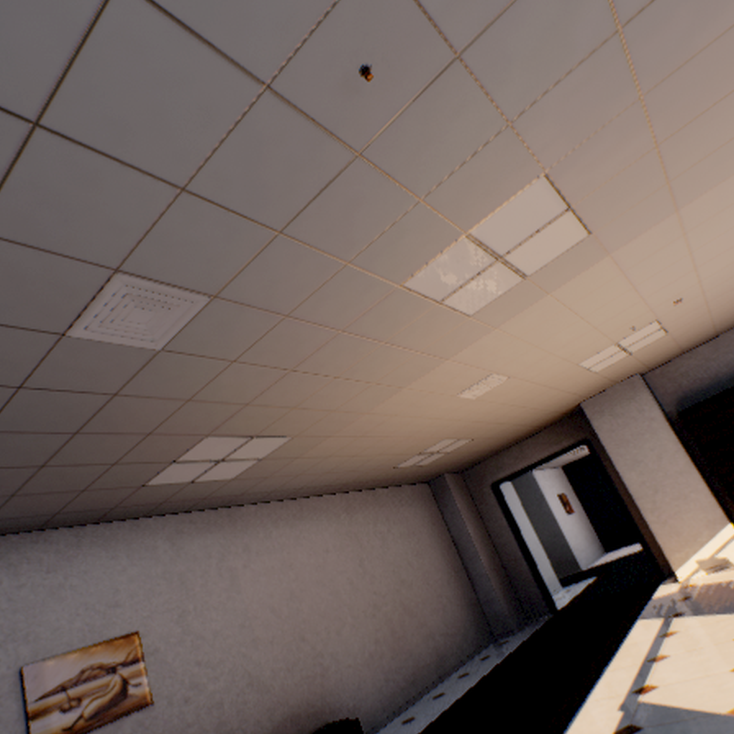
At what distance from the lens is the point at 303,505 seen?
286 inches

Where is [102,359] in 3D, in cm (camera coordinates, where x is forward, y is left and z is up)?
(274, 138, 3)

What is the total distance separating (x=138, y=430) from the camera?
3602mm

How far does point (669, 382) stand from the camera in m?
8.30

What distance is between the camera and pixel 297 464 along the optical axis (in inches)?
227

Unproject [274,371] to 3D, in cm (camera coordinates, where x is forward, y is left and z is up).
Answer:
(358, 63, -4)

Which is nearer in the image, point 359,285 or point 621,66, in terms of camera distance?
point 621,66

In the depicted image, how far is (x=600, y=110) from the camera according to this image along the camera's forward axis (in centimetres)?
249

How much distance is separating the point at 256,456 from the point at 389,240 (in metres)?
2.95

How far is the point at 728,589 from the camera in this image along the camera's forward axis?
6.09 metres

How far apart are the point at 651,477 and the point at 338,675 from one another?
5.43 metres

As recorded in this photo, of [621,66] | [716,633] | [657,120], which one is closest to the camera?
[621,66]

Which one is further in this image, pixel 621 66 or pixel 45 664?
pixel 45 664

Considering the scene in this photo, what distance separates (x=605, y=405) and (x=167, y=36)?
8.37 metres

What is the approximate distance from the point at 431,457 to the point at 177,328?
6.03m

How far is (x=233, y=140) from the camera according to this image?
1903mm

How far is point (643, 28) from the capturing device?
216 cm

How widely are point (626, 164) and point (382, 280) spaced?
1.49m

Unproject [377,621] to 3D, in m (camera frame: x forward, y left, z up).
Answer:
(7.12, -0.15, -3.56)

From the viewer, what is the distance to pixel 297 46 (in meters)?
1.70

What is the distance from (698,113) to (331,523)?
6.33 m

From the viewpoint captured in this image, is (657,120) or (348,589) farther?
(348,589)

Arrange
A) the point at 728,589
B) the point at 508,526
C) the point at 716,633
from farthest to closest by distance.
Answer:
the point at 508,526 → the point at 728,589 → the point at 716,633
